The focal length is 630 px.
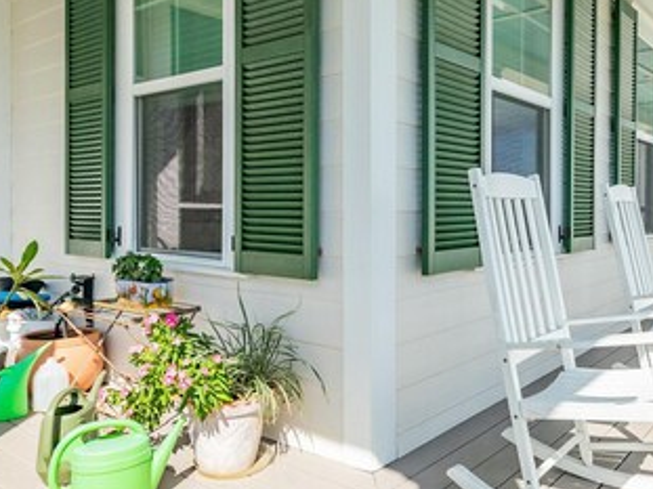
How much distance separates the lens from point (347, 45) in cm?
228

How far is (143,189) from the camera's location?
3.44 meters

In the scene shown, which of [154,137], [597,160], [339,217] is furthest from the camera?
[597,160]

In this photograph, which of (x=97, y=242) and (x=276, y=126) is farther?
(x=97, y=242)

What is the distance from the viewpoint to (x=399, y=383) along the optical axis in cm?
246

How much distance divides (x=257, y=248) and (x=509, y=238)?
39.8 inches

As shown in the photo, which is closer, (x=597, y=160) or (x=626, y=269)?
(x=626, y=269)

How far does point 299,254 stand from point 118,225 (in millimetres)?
1468

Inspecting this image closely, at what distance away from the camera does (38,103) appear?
4.07 metres

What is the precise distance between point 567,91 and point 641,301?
1409 millimetres

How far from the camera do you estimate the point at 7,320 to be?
3.69 m

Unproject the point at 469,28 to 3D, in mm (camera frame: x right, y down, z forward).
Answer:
(639, -965, 2680)

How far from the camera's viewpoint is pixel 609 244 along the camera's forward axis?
14.8 ft

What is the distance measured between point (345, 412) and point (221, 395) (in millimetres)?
451

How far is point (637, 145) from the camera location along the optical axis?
4918 mm

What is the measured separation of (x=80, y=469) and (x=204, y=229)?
1.30 metres

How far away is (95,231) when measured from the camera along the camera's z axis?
3.60m

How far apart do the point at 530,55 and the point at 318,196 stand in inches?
68.9

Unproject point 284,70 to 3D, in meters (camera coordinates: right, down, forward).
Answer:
(-0.16, -0.69, 2.47)

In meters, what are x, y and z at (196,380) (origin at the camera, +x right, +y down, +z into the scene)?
(-0.44, 0.47, 2.31)

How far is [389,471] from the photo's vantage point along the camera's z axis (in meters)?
2.34

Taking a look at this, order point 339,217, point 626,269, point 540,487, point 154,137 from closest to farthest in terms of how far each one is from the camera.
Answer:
point 540,487
point 339,217
point 626,269
point 154,137

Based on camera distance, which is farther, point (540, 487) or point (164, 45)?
point (164, 45)
